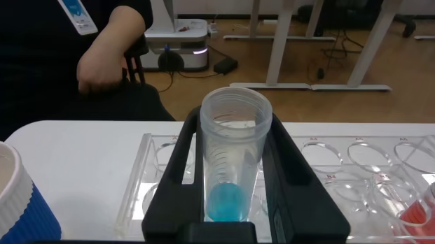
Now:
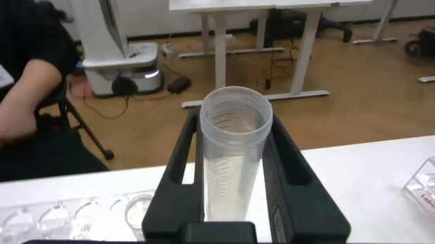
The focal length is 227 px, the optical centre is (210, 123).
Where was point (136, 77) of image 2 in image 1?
[183, 53]
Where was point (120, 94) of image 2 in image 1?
[166, 69]
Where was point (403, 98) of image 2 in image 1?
out of view
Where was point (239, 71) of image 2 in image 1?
[288, 58]
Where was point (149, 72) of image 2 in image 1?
[198, 49]
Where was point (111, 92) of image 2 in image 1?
[157, 66]
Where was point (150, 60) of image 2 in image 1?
[200, 36]
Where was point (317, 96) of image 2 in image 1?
[376, 91]
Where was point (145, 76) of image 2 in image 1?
[193, 52]
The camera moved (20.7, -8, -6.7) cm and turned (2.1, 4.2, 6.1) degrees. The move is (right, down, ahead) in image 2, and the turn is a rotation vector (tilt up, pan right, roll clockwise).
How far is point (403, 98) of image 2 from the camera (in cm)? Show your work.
Same point in image 1: out of view, so can't triangulate
Estimated depth ≈ 176.4 cm
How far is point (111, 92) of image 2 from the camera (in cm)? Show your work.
Same point in image 1: (157, 66)
Lens distortion: small
Without the rotation = (157, 66) rotated by (-2.1, -4.2, -6.1) degrees = (134, 81)
Disparity in x = 134 − 111 = 23 px
Pixels from centre = 134 − 210 = -76 px
Depth = (focal length × move right − pixels from centre × move ahead) ÷ disparity = (227 × 20.7 − (-76) × (-6.7)) ÷ 23 = (4698.9 − 509.2) ÷ 23 = 4189.7 ÷ 23 = 182.2 cm
